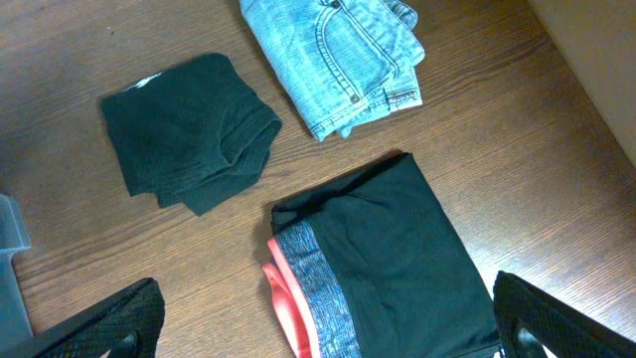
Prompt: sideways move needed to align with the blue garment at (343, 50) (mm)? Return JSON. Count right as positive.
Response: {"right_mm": 29}

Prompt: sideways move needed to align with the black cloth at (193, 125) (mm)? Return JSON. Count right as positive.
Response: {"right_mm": -129}

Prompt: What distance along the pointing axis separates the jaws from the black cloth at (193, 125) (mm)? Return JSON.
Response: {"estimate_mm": 255}

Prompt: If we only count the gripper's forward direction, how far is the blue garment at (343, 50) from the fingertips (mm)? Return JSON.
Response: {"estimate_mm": 305}

